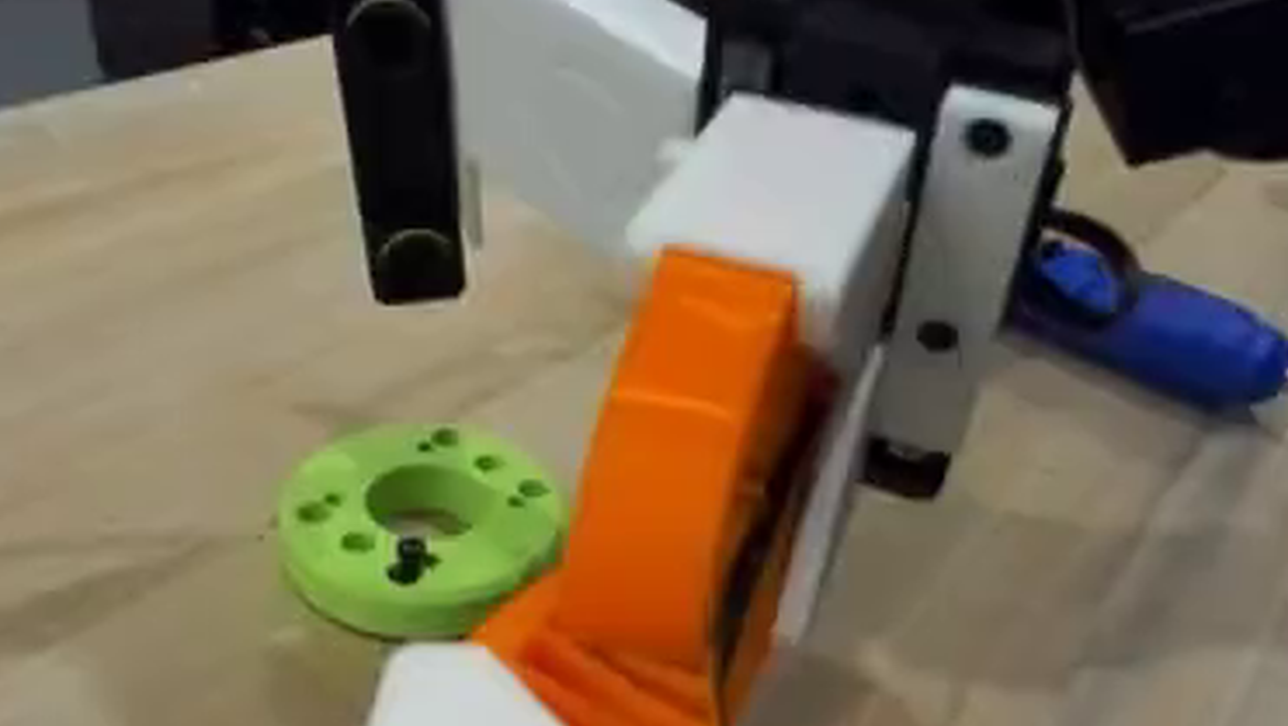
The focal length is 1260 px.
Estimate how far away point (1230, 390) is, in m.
0.560
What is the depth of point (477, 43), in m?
0.276
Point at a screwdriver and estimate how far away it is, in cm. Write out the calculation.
Location: (1216, 369)
Endpoints: (1154, 392), (1204, 292)
Apparent size = sqrt((1204 - 1154)^2 + (392 - 292)^2) = 112 px
True size: about 4.8 cm
Distance = focal length * true size / apparent size = 1260 * 4.8 / 112 = 54.0 cm
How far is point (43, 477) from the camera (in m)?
0.406
